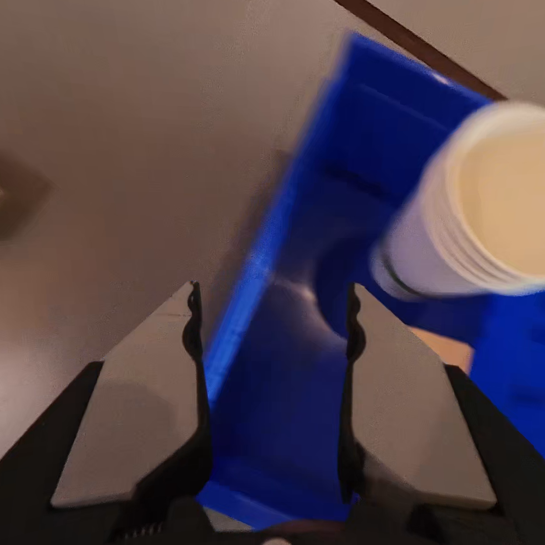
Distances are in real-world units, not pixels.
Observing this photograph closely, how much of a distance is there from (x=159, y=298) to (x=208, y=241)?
0.061 meters

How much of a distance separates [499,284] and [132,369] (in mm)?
182

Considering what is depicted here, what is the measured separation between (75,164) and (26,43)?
0.357 feet

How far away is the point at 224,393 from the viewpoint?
263 millimetres

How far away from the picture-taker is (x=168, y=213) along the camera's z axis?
29.6 centimetres

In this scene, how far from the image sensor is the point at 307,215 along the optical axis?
12.10 inches

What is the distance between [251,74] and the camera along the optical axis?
33.5 centimetres

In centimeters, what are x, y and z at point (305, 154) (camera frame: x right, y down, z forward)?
(1.8, -6.5, 21.1)

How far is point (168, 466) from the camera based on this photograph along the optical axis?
62mm

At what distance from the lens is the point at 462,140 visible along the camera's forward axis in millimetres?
182

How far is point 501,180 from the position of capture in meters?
0.192

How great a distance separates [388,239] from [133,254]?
196mm

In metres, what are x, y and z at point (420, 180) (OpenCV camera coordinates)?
(0.118, -0.071, 0.294)

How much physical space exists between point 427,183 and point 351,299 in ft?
0.352

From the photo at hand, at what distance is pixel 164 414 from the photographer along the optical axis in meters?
0.073

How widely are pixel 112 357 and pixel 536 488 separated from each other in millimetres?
96

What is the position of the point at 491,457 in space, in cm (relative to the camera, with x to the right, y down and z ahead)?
(4.2, 3.6, 6.4)

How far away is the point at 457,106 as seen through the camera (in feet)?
0.773
